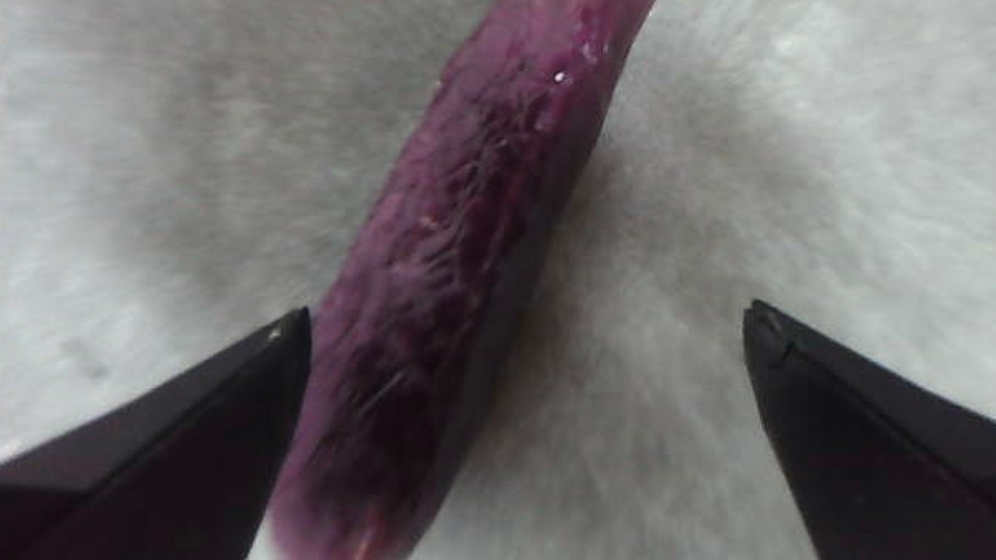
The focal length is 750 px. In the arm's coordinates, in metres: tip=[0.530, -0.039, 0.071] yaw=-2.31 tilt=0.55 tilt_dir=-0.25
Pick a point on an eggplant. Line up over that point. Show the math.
Eggplant: at (484, 228)
Spot straight below the gripper: (586, 314)
Gap right in the picture ≈ -0.013 m
Gap up in the picture ≈ 0.019 m
Picture right, in the arm's axes = (cos(yaw), sin(yaw)) = (cos(-2.31), sin(-2.31)) = (-0.674, -0.739)
Picture up, in the arm's axes = (-sin(yaw), cos(yaw)) = (0.739, -0.674)
Move = gap right · picture right + gap up · picture up = -0.013 · (-0.674, -0.739) + 0.019 · (0.739, -0.674) = (0.023, -0.003) m
Goal = tip + move = (0.530, -0.039) + (0.023, -0.003) = (0.553, -0.042) m
Distance to move = √(0.023² + (-0.003)²) = 0.023 m
Lined up before the move (within 0.02 m)? 0.023 ≥ 0.02, so no
